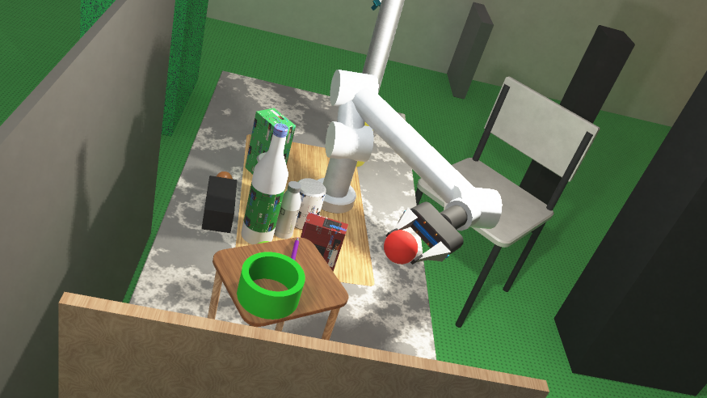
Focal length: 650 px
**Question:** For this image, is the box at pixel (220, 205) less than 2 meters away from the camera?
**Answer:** Yes

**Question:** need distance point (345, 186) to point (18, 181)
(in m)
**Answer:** Looks like 0.82 meters.

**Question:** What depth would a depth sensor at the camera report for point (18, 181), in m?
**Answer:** That's 1.06 meters.

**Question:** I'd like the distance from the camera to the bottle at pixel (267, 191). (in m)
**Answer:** That's 1.43 meters.

